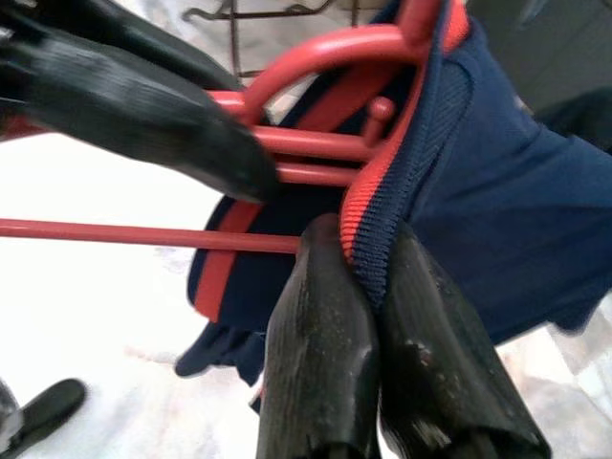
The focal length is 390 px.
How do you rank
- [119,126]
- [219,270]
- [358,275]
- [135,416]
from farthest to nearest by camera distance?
1. [135,416]
2. [219,270]
3. [119,126]
4. [358,275]

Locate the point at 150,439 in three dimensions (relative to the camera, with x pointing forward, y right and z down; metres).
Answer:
(0.704, -0.287, 0.388)

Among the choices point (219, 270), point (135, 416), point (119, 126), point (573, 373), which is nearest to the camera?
point (119, 126)

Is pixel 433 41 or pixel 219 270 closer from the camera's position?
pixel 433 41

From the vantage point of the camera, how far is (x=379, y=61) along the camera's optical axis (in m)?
0.090

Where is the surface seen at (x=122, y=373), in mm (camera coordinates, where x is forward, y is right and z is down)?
(744, -357, 283)

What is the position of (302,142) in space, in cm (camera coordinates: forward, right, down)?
(10.7, -0.1, -2.3)

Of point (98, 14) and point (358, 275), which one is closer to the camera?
point (358, 275)

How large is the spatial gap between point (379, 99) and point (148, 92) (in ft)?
0.180

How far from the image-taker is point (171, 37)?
0.409 ft

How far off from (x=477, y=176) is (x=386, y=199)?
0.055 m

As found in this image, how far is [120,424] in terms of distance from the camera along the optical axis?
2.308 feet

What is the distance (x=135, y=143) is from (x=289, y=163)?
0.137 feet

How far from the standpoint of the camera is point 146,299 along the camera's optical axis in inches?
32.29

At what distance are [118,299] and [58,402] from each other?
209 mm

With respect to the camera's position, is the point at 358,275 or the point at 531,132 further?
the point at 531,132

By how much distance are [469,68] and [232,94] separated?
0.059 meters

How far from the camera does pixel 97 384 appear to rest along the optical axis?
2.373 feet

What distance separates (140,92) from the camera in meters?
0.090

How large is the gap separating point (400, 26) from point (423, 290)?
58mm

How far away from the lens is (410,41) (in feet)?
0.270

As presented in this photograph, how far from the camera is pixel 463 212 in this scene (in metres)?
0.118

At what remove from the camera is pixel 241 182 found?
0.349ft
